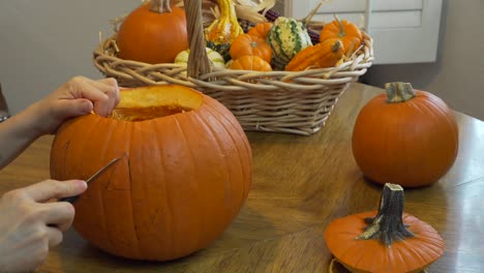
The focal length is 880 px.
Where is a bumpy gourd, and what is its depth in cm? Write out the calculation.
Position in the image: (286, 40)
Edges: (276, 68), (294, 19)
Apparent size = √((294 − 276)² + (68 − 19)²) = 52 px
Actual size ≈ 10.2 cm
Distance from the camera = focal length × actual size / apparent size = 880 × 10.2 / 52 = 172.6 cm
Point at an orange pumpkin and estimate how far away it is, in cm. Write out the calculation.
Position in the image: (156, 172)
Edges: (55, 178), (251, 159)
Apparent size = √((251 − 55)² + (178 − 159)²) = 197 px
Actual size ≈ 26.3 cm
Distance from the camera = focal length × actual size / apparent size = 880 × 26.3 / 197 = 117.5 cm
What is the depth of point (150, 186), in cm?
115.1
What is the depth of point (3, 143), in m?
1.356
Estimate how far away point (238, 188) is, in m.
1.219
